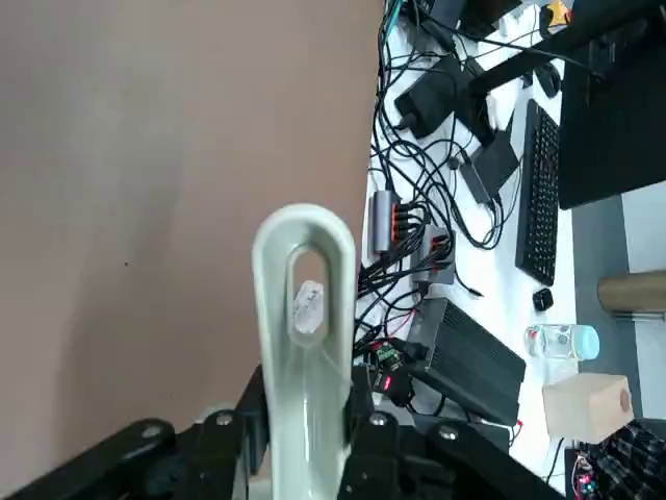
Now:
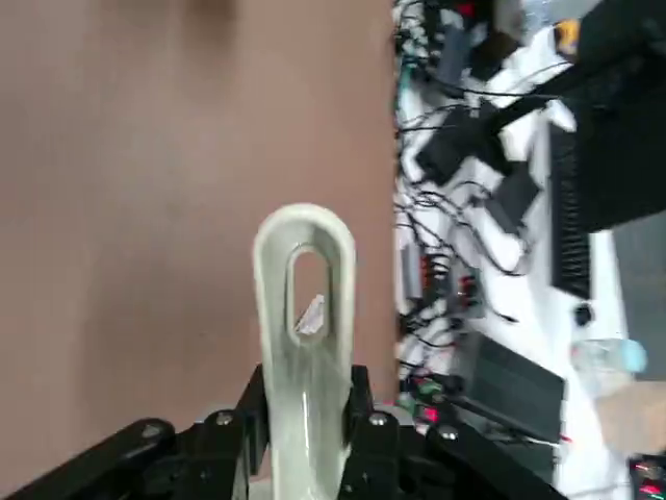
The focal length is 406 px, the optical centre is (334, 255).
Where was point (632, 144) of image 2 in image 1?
[626, 114]
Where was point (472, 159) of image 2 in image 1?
[454, 119]
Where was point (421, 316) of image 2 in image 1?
[386, 273]
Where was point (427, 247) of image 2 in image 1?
[400, 198]
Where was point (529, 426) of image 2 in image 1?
[486, 406]
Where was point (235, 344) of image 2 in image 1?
[161, 270]
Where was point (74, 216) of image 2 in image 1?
out of view
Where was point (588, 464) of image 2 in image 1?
[532, 450]
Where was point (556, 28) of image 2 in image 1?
[545, 8]
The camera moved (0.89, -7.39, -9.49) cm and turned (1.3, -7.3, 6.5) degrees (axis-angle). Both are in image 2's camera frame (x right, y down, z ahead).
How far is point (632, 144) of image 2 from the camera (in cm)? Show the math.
Same point in image 1: (626, 114)
Lens distortion: small
Without the rotation = (626, 114) rotated by (-1.3, 7.3, -6.5) degrees = (689, 72)
Parallax in y = 72 - 144 = -72 px
Pixels from centre = 72 - 255 = -183 px
Depth = (focal length * move down - pixels from centre * move ahead) / parallax = (406 * (-7.39) - (-183) * (-9.49)) / (-72) = (-3000.34 - 1736.67) / (-72) = -4737.01 / (-72) = 65.8 cm
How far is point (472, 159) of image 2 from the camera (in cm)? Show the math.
Same point in image 1: (454, 119)
Lens distortion: small
Without the rotation = (454, 119) rotated by (-1.3, 7.3, -6.5) degrees = (495, 107)
Parallax in y = 107 - 159 = -52 px
Pixels from centre = 107 - 255 = -148 px
Depth = (focal length * move down - pixels from centre * move ahead) / parallax = (406 * (-7.39) - (-148) * (-9.49)) / (-52) = (-3000.34 - 1404.52) / (-52) = -4404.86 / (-52) = 84.7 cm
